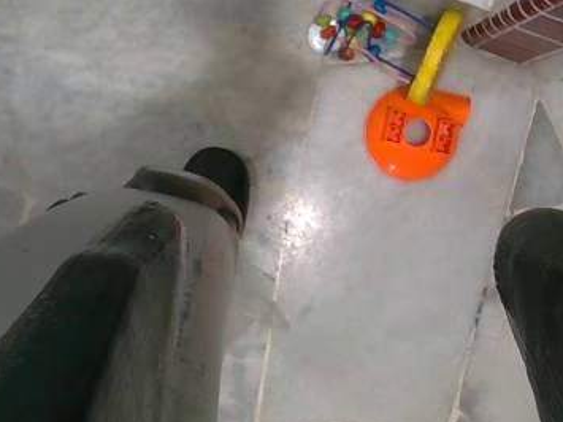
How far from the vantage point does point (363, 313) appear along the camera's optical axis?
643 mm

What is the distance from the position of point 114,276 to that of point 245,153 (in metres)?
0.553

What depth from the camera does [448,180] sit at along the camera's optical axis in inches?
24.66

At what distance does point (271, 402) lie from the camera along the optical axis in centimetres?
65.1

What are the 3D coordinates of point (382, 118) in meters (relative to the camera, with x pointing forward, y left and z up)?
(0.606, -0.096, 0.088)

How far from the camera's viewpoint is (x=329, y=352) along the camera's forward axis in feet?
2.123

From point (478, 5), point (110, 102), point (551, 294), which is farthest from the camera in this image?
point (110, 102)

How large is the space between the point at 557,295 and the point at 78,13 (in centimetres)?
60.8

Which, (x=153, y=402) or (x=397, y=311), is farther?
(x=397, y=311)

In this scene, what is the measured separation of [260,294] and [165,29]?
0.272 meters

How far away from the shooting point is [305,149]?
62.3cm

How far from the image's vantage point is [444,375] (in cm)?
65.0

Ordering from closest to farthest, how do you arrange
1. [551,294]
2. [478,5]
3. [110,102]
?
1. [551,294]
2. [478,5]
3. [110,102]

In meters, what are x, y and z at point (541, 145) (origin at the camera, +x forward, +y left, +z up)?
(0.623, -0.253, 0.064)

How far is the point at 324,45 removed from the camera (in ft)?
1.994

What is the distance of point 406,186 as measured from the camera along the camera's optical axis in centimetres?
62.7

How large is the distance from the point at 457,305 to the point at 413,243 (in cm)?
7.7

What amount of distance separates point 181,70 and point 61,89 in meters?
0.118

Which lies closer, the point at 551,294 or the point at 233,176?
the point at 551,294

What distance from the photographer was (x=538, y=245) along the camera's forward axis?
9.0cm

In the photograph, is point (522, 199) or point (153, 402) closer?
point (153, 402)

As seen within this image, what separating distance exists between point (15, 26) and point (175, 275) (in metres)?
0.597

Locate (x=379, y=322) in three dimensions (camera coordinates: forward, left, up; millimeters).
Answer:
(644, -98, -111)
